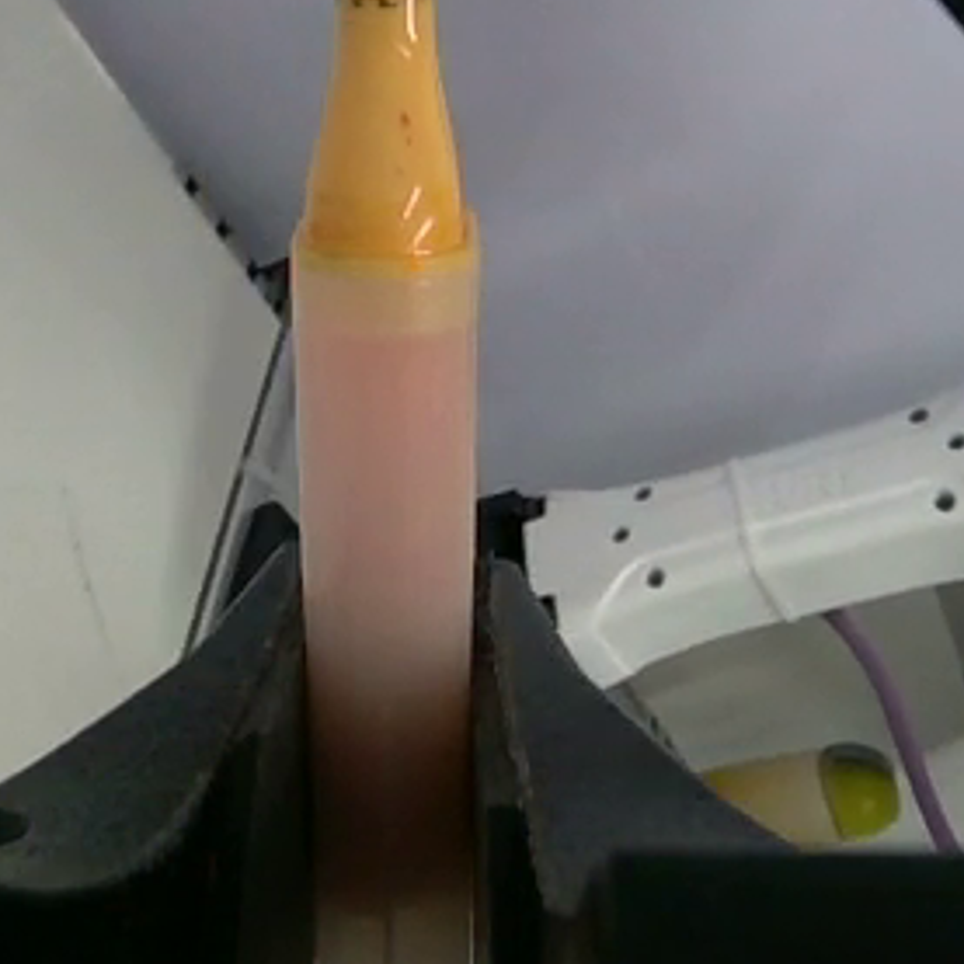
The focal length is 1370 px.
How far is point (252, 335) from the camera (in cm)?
70.0
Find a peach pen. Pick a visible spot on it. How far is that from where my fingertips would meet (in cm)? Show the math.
Where the fingertips would meet: at (407, 581), depth ≈ 14.9 cm
Peach pen: at (388, 586), depth ≈ 11.0 cm
Forward = object depth - fingertip depth = 11.0 - 14.9 = -3.9 cm
Right of the fingertips ≈ 0.0 cm
Down from the fingertips ≈ -0.4 cm
Total distance = √(forward² + right² + down²) = √((-3.9)² + 0.0² + (-0.4)²) = 3.9 cm
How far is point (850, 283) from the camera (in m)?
0.772
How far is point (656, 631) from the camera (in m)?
0.486
